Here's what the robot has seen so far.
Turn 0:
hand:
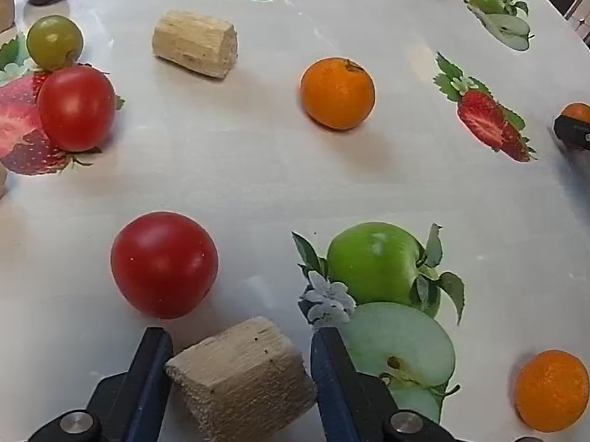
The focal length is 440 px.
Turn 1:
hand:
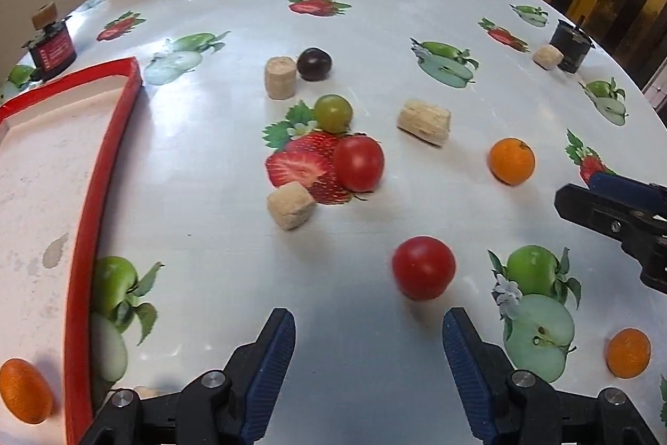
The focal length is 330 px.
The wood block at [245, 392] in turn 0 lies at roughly 4 inches from the camera.
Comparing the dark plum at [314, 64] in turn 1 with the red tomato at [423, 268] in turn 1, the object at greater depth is the dark plum.
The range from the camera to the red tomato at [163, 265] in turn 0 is 5 inches.
